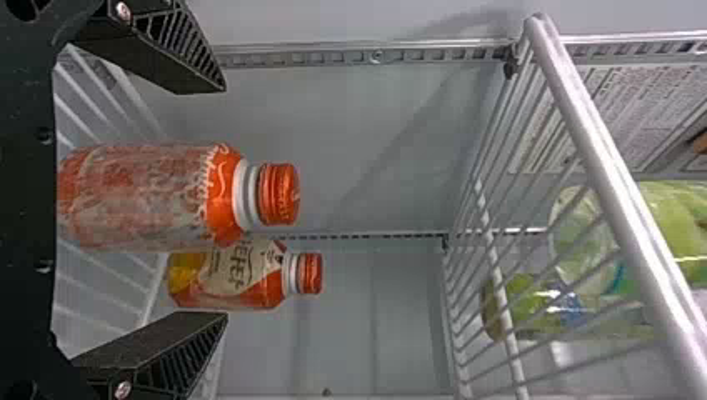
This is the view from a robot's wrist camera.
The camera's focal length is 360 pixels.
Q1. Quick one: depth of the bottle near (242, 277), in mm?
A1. 300 mm

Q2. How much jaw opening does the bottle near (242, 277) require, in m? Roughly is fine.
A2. 0.06 m

